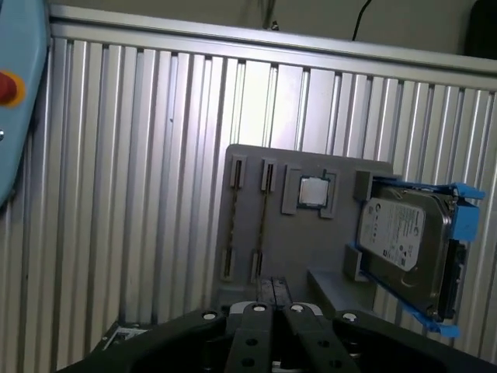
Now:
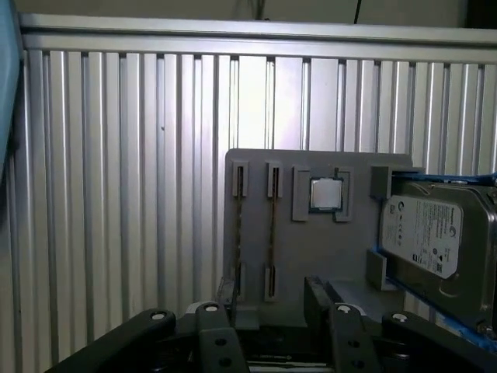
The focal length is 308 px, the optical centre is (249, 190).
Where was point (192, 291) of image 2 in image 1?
[186, 268]
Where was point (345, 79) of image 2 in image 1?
[340, 90]
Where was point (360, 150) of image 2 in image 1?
[348, 155]
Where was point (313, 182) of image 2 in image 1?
[303, 180]
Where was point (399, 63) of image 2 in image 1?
[389, 80]
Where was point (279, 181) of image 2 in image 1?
[273, 177]
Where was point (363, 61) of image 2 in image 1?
[357, 75]
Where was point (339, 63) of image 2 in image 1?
[336, 75]
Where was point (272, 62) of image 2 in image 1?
[276, 68]
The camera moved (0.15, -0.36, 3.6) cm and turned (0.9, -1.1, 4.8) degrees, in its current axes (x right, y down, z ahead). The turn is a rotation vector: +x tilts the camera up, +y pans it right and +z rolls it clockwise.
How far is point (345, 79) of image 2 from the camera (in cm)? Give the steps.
Same point in image 1: (340, 90)
Lens distortion: small
Without the rotation = (340, 90) rotated by (-0.9, 1.1, -4.8) degrees = (337, 87)
Shift in x = 337 - 345 = -8 px, too small to triangulate
Estimated depth ~ 33.5 cm
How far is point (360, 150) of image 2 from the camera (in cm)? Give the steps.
Same point in image 1: (348, 155)
Lens distortion: small
Without the rotation = (348, 155) rotated by (-0.9, 1.1, -4.8) degrees = (351, 151)
Shift in x = 351 - 360 = -9 px, too small to triangulate
Estimated depth ~ 34.0 cm
